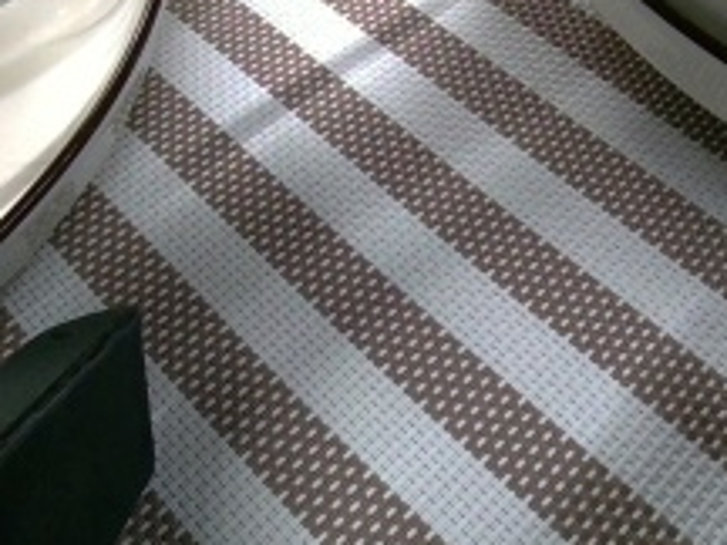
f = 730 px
Prompt: Guess how far pixel (304, 253) is from the lens. Report lengths in centimetres.
Response: about 11.4 centimetres

Prompt: Tell me the distance between the camera and pixel (570, 183). Report lengths in centimetres.
Response: about 12.0 centimetres

Prompt: Which is the closer of the two, pixel (35, 388) or pixel (314, 499)?
Response: pixel (35, 388)

Prompt: Say whether pixel (247, 486) is located less than 13 centimetres from the camera that shot this.
Response: yes

Prompt: distance camera pixel (597, 408)
Report lengths in centimetres.
Response: about 10.0 centimetres

Prompt: Range to pixel (520, 338), in centimetres?
Response: about 10.6 centimetres

